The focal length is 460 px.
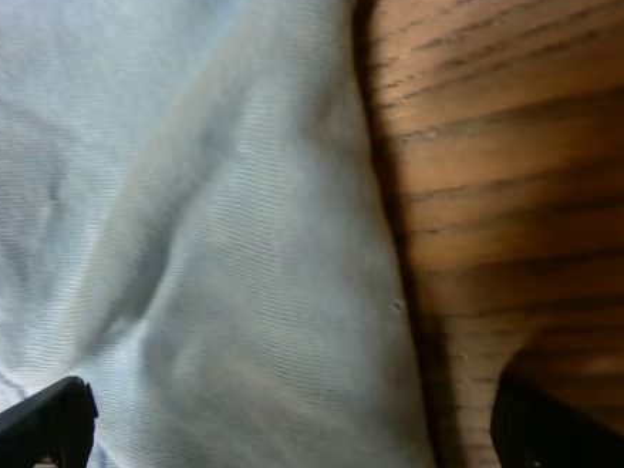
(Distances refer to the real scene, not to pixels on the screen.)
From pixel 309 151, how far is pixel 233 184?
17 mm

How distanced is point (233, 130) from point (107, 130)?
0.113 ft

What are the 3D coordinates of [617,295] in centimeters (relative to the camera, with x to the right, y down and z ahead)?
(5.4, 1.1, 8.3)

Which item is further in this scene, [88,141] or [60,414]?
[88,141]

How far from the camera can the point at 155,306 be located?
105mm

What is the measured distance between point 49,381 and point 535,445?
11.1cm

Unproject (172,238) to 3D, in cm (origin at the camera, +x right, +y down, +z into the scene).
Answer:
(-3.0, 0.1, 9.9)

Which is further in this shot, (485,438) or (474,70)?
(485,438)

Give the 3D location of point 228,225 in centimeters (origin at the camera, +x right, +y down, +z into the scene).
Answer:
(-1.7, -0.2, 9.3)

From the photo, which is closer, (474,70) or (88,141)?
(474,70)

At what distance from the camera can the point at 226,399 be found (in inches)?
4.13

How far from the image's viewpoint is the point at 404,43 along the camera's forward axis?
0.270 ft

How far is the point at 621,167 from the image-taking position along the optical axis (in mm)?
77

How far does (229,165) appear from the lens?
0.294 feet

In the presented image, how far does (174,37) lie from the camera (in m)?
0.092

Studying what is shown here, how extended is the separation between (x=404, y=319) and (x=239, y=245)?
3.6 centimetres

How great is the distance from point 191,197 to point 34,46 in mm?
51

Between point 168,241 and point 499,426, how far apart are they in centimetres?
7.9

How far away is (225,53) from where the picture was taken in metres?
0.086

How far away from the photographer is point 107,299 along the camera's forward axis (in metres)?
0.104

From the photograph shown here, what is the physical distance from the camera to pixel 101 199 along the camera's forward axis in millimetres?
105
